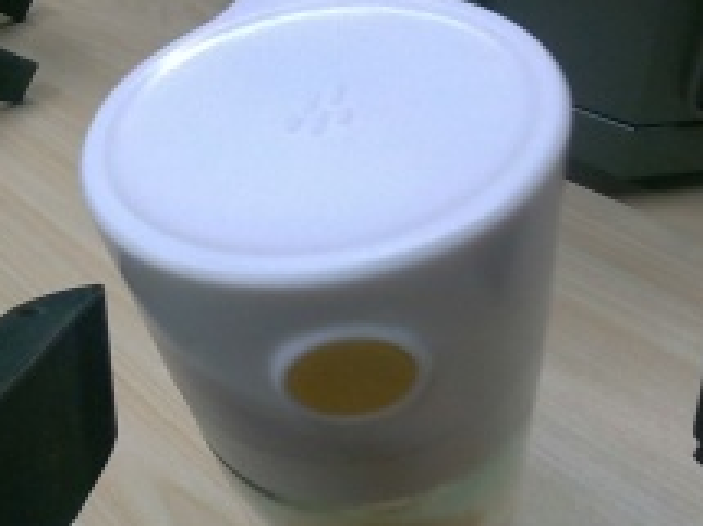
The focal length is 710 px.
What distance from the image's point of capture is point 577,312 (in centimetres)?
21.1

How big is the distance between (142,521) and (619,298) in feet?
0.48

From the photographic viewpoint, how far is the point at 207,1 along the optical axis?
36.6 cm

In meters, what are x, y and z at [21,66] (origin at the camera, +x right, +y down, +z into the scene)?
(-0.140, -0.083, 0.298)

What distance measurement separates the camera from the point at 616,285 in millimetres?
216

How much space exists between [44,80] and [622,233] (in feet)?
0.85

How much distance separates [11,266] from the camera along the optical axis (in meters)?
0.24

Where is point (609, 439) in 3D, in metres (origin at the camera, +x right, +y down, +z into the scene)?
(0.067, 0.046, 0.184)

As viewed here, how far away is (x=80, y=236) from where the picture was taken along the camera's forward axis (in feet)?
0.81

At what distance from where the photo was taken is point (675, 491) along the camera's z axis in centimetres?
17.2

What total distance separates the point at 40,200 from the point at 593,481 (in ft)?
0.70

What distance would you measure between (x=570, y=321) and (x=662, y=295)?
0.03m

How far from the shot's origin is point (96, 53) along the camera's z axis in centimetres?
33.9

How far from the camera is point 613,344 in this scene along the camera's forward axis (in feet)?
0.66

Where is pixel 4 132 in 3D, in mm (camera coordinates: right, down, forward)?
(-147, -56, 300)

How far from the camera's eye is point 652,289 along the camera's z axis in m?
0.21

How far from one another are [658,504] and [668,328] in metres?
0.05
